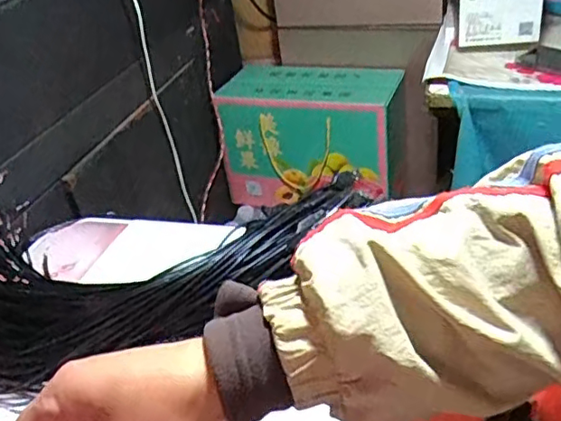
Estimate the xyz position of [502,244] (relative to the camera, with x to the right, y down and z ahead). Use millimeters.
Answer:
(114, 17, 301)

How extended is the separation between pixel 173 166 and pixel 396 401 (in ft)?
2.36

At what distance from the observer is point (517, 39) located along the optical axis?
865 millimetres

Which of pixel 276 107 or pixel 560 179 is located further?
pixel 276 107

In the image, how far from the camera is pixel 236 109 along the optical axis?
1.05m

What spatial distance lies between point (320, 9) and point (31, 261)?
0.68 meters

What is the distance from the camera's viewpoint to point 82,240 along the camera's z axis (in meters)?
0.67

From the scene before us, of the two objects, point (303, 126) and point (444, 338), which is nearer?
point (444, 338)

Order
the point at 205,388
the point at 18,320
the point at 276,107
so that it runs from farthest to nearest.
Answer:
the point at 276,107, the point at 18,320, the point at 205,388

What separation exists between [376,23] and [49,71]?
562mm

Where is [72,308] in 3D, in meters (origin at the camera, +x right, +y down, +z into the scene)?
(-0.175, 0.083, 0.510)

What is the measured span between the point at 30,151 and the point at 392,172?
1.939ft

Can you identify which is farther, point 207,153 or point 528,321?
point 207,153

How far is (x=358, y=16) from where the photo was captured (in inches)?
40.83

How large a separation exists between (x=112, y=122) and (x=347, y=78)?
0.44 m

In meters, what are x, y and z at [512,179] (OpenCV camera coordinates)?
(0.135, -0.018, 0.342)

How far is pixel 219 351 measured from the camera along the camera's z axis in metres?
0.29

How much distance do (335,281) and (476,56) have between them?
0.70 meters

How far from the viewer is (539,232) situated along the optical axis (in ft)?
0.97

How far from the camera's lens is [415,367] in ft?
0.93

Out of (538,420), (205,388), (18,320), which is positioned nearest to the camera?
(205,388)

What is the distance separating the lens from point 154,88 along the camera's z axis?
2.925ft

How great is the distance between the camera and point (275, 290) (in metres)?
0.31
